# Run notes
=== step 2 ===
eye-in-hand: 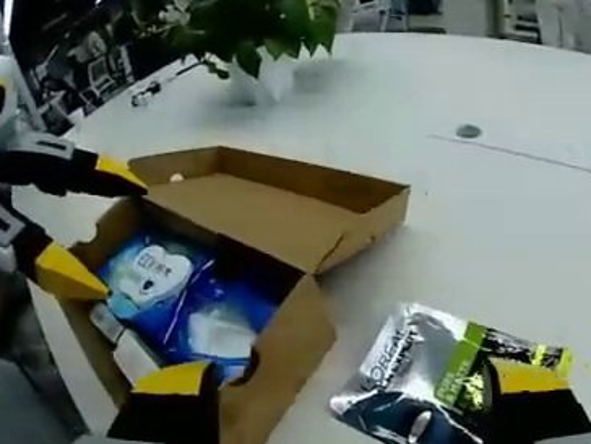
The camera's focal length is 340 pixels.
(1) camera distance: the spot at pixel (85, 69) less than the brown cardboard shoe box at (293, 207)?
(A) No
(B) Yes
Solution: (A)
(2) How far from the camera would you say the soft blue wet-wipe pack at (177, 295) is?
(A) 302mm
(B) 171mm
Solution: (A)
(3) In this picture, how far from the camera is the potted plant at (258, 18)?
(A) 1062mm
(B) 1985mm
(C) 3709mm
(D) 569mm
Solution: (D)
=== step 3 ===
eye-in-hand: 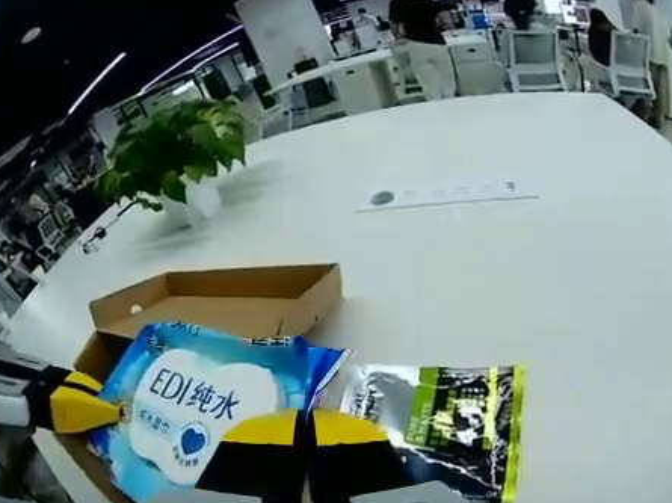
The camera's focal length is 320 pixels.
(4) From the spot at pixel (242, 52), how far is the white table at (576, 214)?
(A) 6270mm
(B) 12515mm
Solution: (A)
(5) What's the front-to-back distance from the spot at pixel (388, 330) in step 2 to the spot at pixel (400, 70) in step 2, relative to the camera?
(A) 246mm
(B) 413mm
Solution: (B)
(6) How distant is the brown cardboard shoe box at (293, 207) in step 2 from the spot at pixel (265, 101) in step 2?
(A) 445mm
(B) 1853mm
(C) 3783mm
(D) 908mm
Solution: (A)
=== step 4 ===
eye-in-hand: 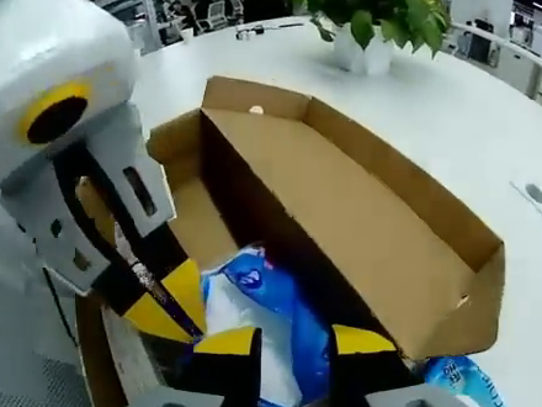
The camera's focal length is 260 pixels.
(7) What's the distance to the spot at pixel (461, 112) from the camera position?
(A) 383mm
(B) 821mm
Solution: (A)
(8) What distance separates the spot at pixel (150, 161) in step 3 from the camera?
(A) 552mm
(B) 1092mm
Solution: (A)
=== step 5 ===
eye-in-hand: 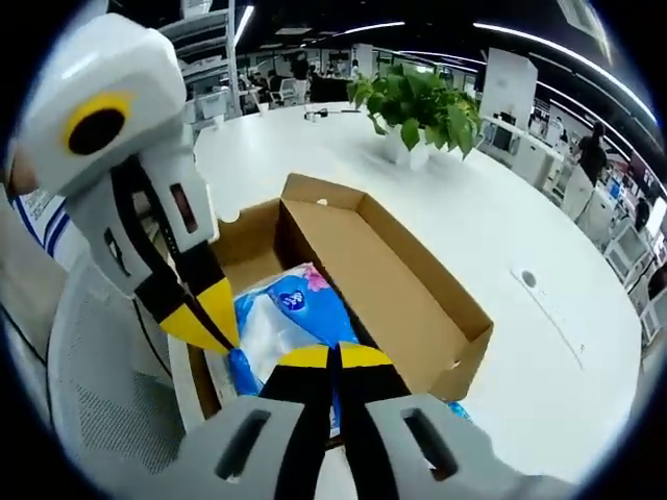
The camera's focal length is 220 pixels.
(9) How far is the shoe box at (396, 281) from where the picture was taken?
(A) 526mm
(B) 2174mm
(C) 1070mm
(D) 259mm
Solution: (D)
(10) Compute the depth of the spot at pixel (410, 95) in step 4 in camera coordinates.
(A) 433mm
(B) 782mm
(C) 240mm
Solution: (A)
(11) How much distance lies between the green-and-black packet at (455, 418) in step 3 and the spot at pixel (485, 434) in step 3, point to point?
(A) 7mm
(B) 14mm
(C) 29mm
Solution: (C)
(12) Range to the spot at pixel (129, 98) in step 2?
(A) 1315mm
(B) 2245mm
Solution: (A)
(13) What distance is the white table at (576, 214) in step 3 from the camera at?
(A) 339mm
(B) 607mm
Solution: (A)
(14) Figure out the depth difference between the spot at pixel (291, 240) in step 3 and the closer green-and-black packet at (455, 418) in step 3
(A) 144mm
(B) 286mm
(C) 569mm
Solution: (B)
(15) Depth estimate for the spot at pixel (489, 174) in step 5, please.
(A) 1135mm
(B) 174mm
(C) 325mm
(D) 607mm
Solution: (D)
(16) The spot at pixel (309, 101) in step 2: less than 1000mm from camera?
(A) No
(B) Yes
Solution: (B)
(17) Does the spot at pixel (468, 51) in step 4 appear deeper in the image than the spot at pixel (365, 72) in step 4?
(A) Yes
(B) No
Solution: (A)
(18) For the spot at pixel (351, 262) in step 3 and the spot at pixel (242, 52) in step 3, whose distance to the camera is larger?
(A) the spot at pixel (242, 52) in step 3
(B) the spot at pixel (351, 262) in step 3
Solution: (A)
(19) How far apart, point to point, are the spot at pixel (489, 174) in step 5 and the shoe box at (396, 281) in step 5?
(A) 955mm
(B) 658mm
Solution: (B)
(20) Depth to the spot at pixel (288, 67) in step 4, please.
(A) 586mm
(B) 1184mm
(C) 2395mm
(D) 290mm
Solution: (A)
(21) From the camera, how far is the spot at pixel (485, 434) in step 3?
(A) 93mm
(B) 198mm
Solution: (B)
